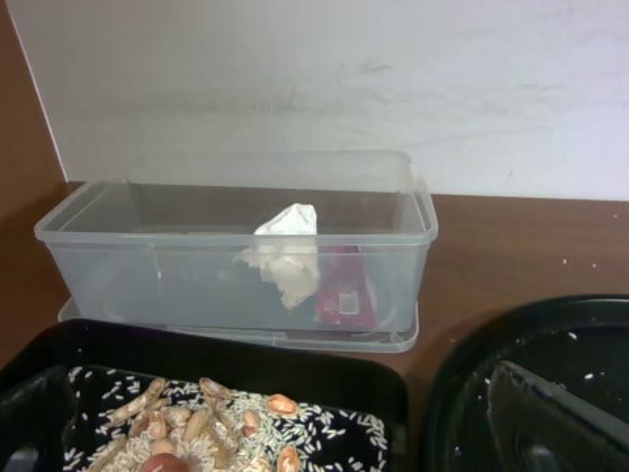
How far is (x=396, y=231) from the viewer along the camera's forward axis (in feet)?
1.48

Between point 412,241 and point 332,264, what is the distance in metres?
0.06

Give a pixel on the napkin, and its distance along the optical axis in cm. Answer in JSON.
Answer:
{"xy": [286, 249], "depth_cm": 29.9}

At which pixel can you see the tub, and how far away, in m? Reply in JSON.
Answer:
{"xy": [165, 262], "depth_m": 0.296}

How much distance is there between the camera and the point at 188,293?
0.31 metres

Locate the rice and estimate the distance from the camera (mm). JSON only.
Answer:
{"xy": [267, 428], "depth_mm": 285}

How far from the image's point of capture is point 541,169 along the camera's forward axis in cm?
57.9

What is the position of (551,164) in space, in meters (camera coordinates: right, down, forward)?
(0.307, -0.093, 0.574)

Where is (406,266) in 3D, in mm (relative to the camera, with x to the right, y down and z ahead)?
(66, 22, 312)

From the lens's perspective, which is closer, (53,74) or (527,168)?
(527,168)

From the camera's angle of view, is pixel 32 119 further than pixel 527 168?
Yes

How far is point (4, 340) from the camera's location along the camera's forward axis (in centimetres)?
36.6

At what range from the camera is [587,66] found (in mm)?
515

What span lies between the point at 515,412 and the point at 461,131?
21.13 inches

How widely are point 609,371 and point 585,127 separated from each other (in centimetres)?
34.3

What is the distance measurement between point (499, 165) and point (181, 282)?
46.3 cm

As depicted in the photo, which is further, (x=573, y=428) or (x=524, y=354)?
(x=524, y=354)

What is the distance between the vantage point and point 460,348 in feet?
1.04

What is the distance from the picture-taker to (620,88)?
521 mm

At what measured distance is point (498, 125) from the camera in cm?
56.1
